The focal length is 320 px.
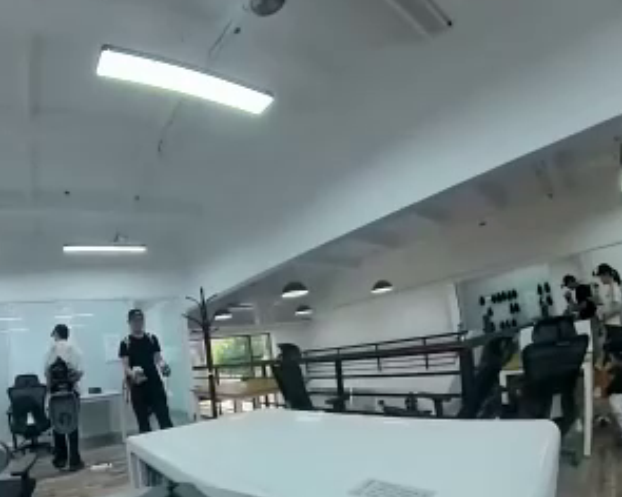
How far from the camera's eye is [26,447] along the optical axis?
8.118 feet

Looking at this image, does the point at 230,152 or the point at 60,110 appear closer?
the point at 60,110

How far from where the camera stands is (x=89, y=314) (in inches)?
161.62

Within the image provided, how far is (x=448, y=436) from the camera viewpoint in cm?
27.0

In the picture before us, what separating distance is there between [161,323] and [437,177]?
443.0 centimetres

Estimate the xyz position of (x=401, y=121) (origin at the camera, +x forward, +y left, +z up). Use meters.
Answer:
(2.953, -0.811, 1.094)

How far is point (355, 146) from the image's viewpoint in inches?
128.66

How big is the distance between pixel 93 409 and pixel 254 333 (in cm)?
353.8

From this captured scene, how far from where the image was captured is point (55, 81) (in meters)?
2.167

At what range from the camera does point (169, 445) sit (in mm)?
286

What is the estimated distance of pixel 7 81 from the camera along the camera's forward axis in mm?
1882

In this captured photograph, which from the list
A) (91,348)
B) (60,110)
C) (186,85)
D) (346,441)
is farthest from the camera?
(91,348)

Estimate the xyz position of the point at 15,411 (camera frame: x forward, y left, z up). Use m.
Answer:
(2.365, 3.465, -1.890)

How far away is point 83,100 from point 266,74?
173.5 cm

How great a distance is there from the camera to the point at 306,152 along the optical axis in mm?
3695

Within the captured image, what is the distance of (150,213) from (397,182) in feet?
11.701

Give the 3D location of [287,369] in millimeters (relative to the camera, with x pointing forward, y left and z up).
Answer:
(2641, 156, -1018)

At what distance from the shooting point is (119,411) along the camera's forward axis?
3.675m

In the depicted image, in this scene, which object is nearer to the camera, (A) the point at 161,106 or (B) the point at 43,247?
(A) the point at 161,106

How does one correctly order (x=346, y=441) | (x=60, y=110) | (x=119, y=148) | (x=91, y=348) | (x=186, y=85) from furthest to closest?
(x=91, y=348)
(x=119, y=148)
(x=60, y=110)
(x=186, y=85)
(x=346, y=441)

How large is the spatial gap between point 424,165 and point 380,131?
1.800ft

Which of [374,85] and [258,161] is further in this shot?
[258,161]

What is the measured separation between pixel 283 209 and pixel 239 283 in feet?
4.177
